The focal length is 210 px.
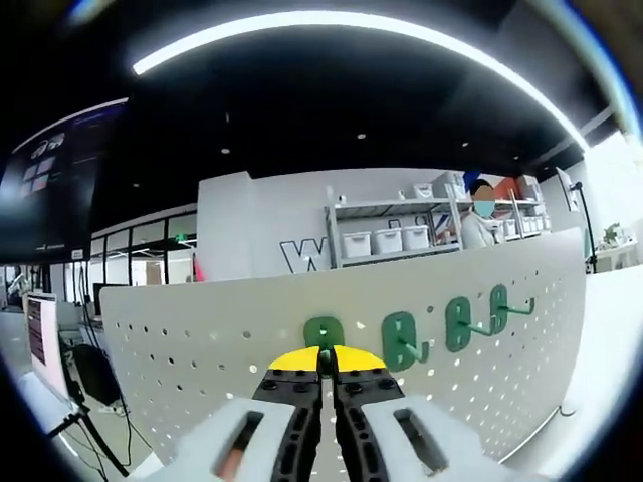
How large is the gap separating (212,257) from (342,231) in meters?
1.692

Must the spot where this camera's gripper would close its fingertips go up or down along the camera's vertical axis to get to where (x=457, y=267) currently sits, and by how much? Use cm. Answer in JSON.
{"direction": "up", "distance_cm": 3.5}

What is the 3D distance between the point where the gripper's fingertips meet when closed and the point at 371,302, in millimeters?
38

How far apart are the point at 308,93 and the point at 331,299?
2227 mm

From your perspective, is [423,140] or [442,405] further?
[423,140]

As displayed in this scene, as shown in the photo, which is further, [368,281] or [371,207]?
[371,207]

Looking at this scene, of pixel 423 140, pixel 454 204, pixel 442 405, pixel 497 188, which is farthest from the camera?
pixel 497 188

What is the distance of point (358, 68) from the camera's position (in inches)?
56.83

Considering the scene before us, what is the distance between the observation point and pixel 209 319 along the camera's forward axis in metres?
0.130

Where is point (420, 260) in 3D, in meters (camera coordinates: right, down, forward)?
(0.068, 0.009, 0.138)

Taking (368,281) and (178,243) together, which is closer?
(368,281)

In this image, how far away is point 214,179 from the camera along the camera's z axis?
8.664 feet

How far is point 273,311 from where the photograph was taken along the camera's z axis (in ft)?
0.433

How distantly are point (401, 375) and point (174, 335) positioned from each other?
176 millimetres

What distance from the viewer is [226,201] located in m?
2.596

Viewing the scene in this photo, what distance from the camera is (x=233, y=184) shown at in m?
2.655

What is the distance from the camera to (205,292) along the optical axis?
132mm

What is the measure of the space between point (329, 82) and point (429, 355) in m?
2.230

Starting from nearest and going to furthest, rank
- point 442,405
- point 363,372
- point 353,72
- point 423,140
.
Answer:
1. point 363,372
2. point 442,405
3. point 353,72
4. point 423,140

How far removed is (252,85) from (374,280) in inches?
86.54

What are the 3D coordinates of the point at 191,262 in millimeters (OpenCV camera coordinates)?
(-1587, 178, 2207)

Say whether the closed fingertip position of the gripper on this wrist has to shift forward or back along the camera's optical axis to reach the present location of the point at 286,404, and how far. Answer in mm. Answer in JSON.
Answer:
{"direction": "back", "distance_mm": 67}

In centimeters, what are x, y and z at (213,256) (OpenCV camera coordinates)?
(-138.4, 11.0, 243.3)

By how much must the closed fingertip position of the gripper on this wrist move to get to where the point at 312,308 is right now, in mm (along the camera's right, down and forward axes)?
(-4, -11, 8)

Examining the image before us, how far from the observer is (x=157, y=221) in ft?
10.076

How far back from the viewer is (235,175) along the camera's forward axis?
105.70 inches

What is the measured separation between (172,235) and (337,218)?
2919mm
